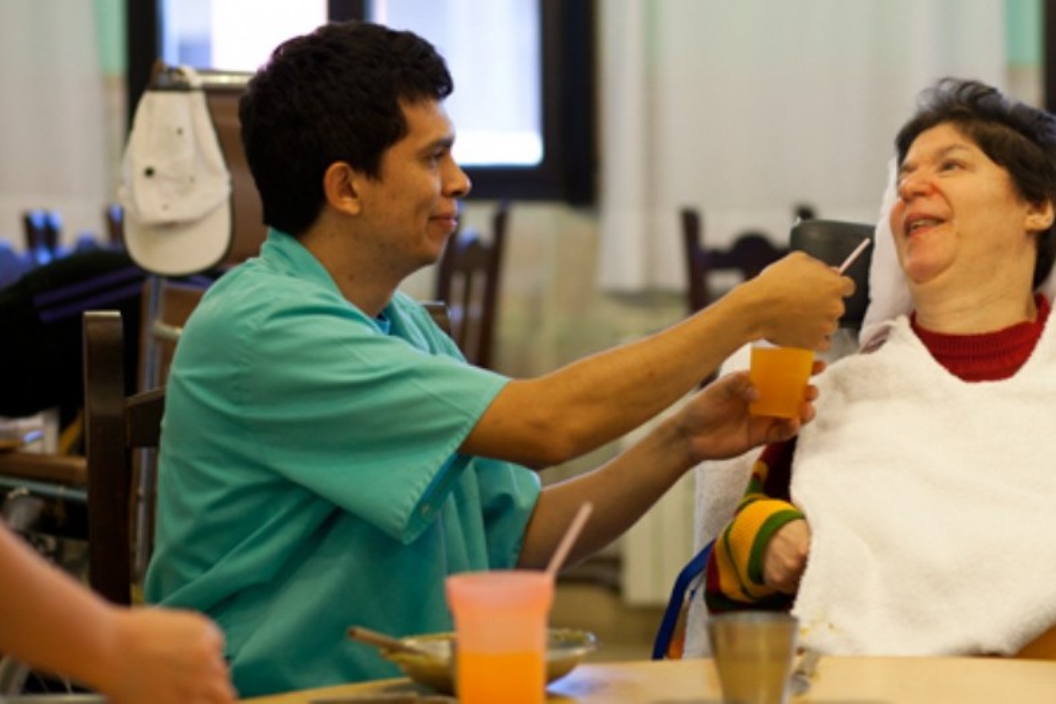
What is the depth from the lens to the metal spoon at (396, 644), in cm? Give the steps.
Opposite edges: (347, 631), (442, 657)
True span parallel to the image plane ≈ 8.7 cm
Span in the image = √((442 - 347)² + (657 - 631)²) = 98 px
Focal length ≈ 4940 px
Depth = focal length · true span / span in the image = 4940 · 8.7 / 98 = 438.6 cm
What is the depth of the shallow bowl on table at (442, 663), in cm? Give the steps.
Opposite edges: (379, 653), (597, 645)
True span parallel to the image plane ≈ 19.5 cm
Span in the image = √((597 - 379)² + (653 - 645)²) = 218 px
Depth = focal length · true span / span in the image = 4940 · 19.5 / 218 = 441.9 cm
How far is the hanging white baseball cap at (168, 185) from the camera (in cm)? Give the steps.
Opposite edges: (178, 69), (177, 276)
True span parallel to the image plane ≈ 26.2 cm
Span in the image = √((178 - 177)² + (276 - 69)²) = 207 px
Depth = focal length · true span / span in the image = 4940 · 26.2 / 207 = 625.3 cm
